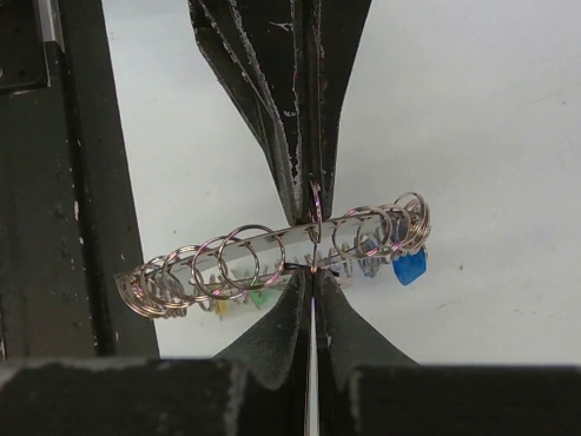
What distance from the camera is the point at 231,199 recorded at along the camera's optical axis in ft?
1.249

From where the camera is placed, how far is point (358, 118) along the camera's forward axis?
0.408m

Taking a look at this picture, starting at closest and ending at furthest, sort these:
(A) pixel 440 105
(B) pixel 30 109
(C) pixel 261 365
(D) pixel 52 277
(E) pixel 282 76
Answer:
(C) pixel 261 365 < (E) pixel 282 76 < (D) pixel 52 277 < (B) pixel 30 109 < (A) pixel 440 105

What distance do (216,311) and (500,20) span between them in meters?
0.385

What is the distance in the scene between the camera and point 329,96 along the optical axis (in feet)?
0.435

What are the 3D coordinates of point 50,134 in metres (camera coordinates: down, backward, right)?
(-0.067, -0.381, -0.193)

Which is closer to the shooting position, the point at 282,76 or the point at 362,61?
the point at 282,76

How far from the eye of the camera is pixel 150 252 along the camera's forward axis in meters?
0.368

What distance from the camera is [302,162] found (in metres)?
0.144

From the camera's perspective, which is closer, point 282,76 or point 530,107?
point 282,76

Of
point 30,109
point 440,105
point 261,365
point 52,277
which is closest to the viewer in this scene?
point 261,365

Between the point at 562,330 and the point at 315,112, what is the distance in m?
0.348

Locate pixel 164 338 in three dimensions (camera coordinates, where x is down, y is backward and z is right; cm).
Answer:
(9.2, -35.3, -9.5)

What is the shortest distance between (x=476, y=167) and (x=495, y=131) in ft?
0.139

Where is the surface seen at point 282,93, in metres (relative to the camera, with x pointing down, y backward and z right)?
(-0.035, -0.131, -0.002)

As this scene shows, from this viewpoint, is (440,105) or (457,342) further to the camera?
(440,105)

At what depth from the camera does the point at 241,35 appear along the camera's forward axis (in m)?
0.126

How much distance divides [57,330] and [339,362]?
32.9 centimetres

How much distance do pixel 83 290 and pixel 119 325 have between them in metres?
0.038

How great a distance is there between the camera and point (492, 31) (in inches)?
17.30

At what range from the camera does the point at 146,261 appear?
14.41 inches

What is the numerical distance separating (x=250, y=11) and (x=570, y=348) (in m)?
0.386

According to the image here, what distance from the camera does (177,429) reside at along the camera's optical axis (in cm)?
3.2
